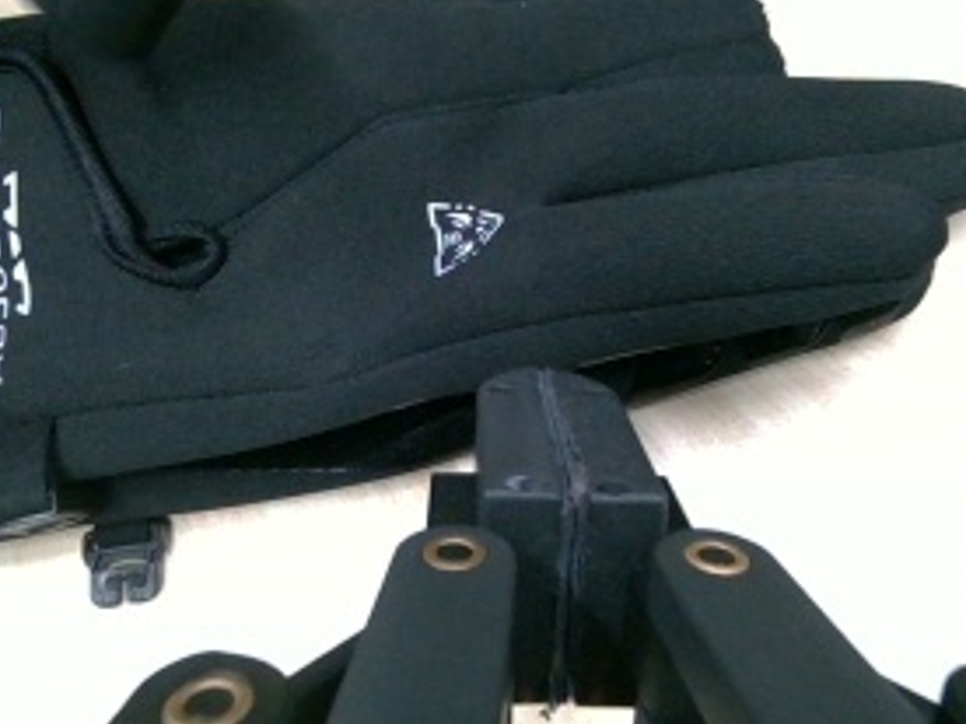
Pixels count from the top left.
Query: Measure how far the small black clip at (127, 547) and the glove at (190, 327) are from each other. Roughly is fine. Say it as you would aloud.
Result: Four centimetres.
Query: Estimate how far from the lens the glove at (190, 327) is. Roughly is fine. Say it as you would aloud.
Result: Thirteen centimetres.
